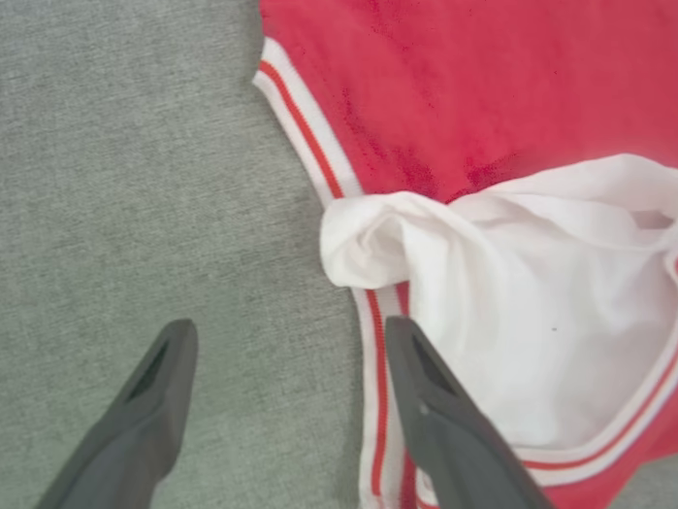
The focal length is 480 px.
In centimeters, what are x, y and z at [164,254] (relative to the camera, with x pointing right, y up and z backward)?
(-6.7, 0.0, -17.9)

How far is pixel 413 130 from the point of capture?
172 millimetres

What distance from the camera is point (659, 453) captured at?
201 mm

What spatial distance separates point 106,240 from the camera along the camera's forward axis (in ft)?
0.573

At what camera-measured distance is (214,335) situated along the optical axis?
179 mm

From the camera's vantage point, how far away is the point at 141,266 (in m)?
0.177

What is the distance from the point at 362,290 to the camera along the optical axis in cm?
17.6

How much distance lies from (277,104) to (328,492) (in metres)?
0.144

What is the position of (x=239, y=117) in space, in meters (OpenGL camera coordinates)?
(-0.038, 0.052, -0.180)

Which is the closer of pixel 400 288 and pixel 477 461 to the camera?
pixel 477 461

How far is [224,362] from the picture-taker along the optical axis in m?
0.178

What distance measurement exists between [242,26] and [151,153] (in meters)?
0.060

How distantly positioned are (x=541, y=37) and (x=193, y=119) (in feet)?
0.460

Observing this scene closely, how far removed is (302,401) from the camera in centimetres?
18.1

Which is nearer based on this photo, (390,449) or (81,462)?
(81,462)

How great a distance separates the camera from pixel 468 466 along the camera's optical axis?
2.83 inches

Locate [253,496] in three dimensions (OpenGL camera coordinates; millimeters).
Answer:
(-32, -90, -175)

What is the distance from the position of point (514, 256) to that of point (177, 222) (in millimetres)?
123

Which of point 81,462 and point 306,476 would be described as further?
point 306,476

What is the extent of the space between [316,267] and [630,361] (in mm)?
119

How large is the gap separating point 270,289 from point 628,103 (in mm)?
167
